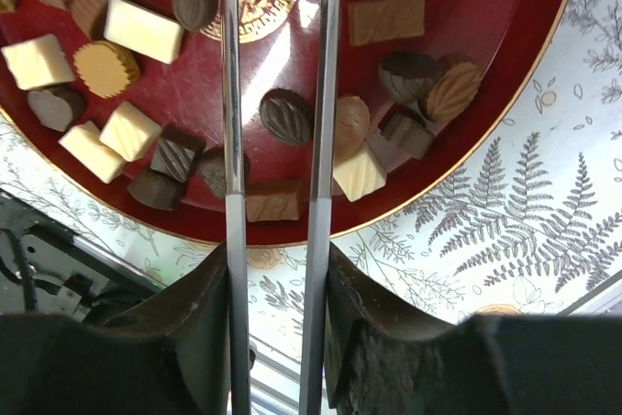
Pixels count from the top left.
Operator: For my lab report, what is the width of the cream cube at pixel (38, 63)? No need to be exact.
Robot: Around 3 centimeters
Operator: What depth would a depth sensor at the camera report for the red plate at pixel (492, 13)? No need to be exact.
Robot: Around 19 centimeters
